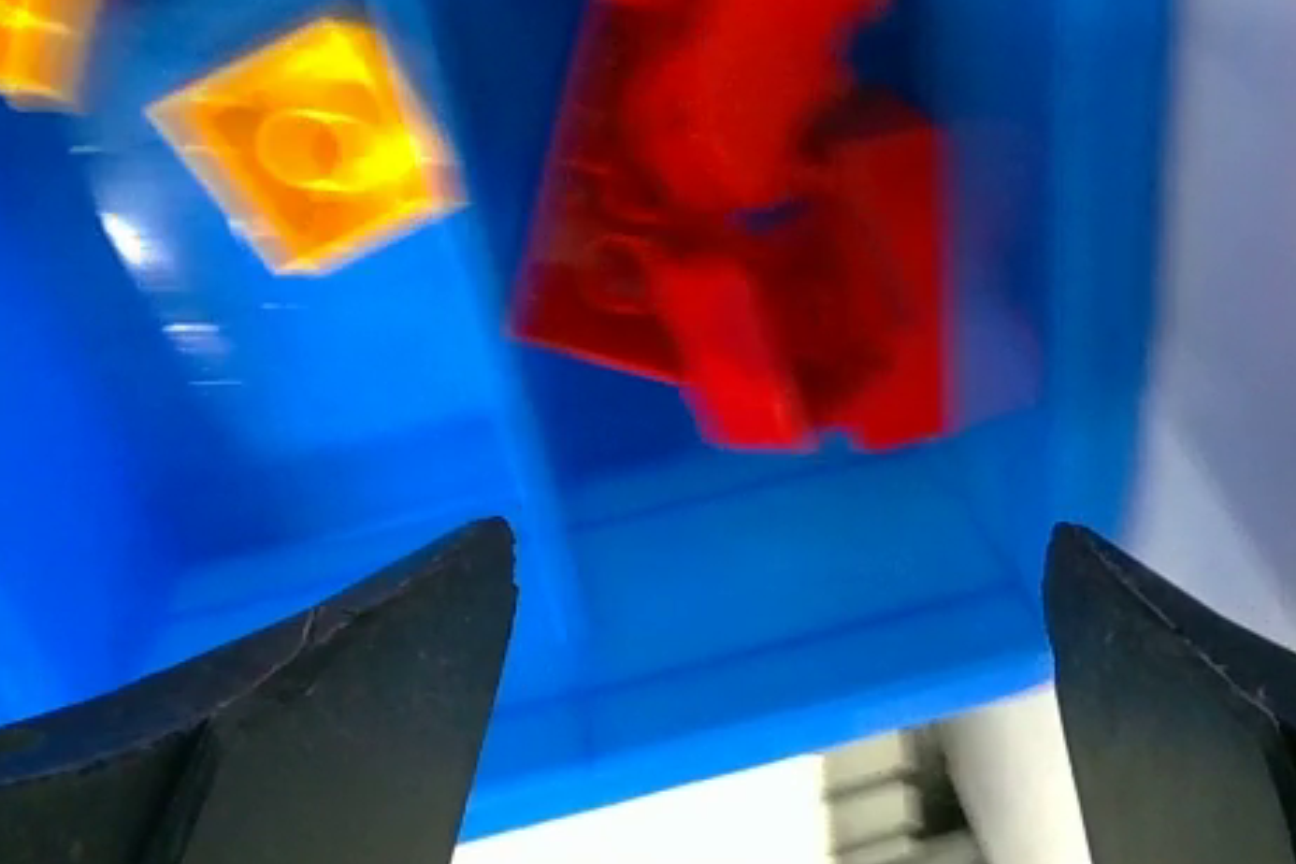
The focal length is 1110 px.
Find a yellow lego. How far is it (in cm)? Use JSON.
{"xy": [307, 136], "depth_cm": 17.3}
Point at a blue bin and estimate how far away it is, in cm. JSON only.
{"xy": [164, 441], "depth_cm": 21.6}
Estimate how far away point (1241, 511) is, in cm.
16.6
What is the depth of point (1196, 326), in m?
0.164
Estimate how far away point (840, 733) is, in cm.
19.2
